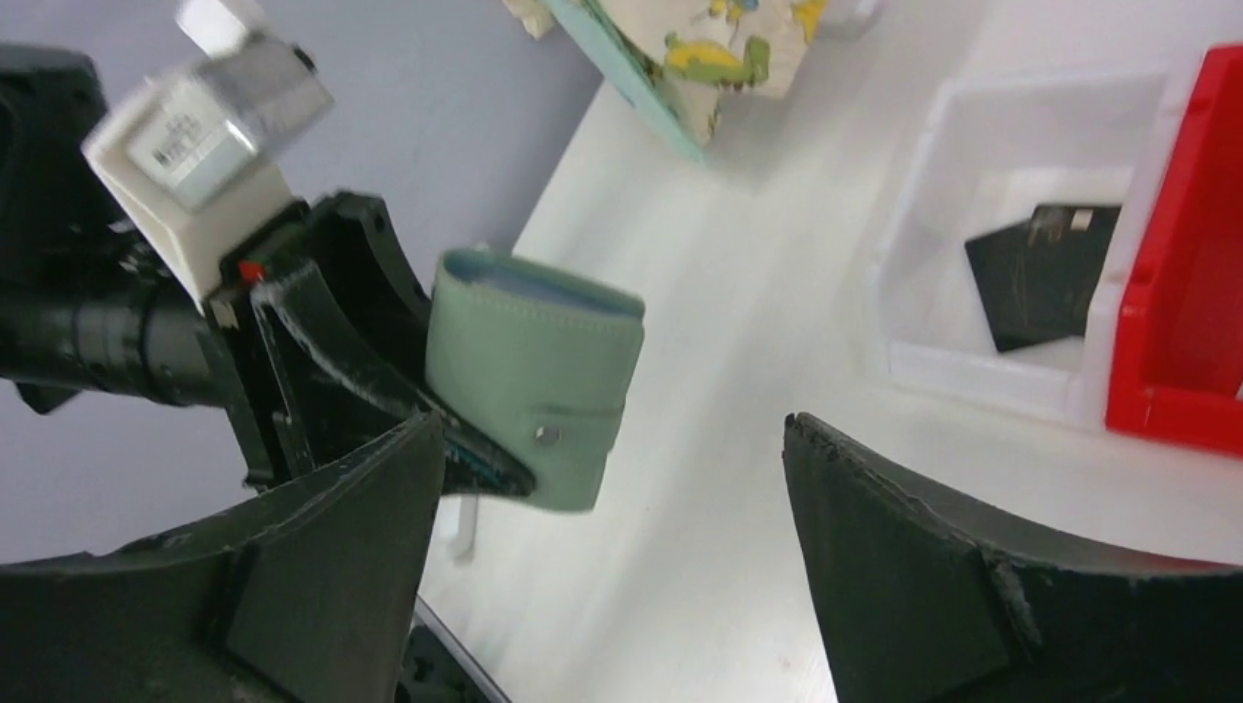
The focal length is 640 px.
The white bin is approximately 4.6 in in width.
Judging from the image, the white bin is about 7.1 in long.
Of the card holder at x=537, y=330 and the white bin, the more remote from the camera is the white bin.
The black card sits 14.7 in from the camera.
